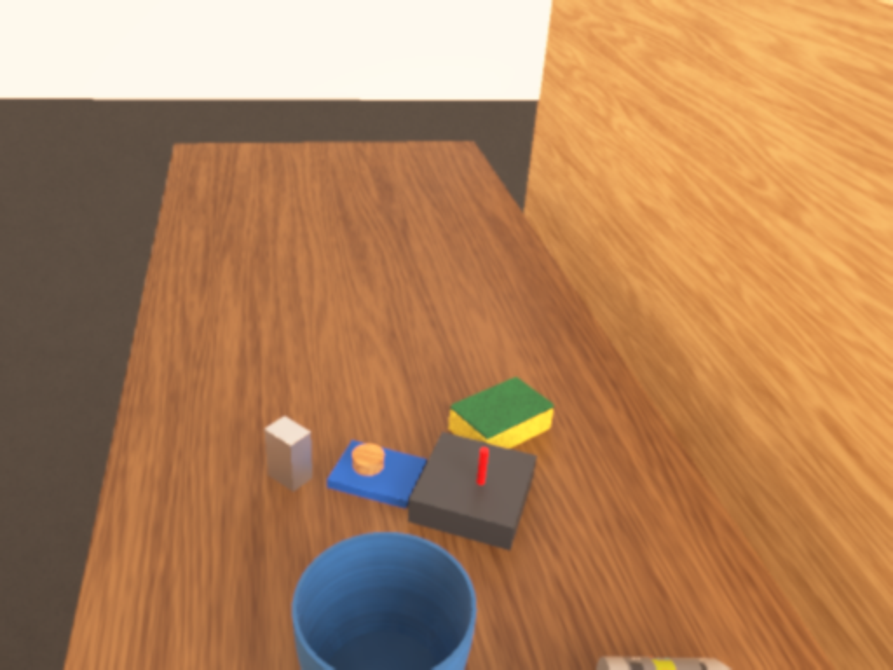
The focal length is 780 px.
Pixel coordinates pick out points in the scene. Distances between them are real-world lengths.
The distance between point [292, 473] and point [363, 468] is 7 cm.
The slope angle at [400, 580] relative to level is 82°.
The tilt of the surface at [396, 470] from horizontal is 0°.
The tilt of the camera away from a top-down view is 57°.
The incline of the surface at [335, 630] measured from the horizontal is 73°.
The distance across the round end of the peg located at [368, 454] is 3 cm.
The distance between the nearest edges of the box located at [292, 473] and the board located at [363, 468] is 2 cm.
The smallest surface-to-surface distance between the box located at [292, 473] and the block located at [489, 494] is 12 cm.
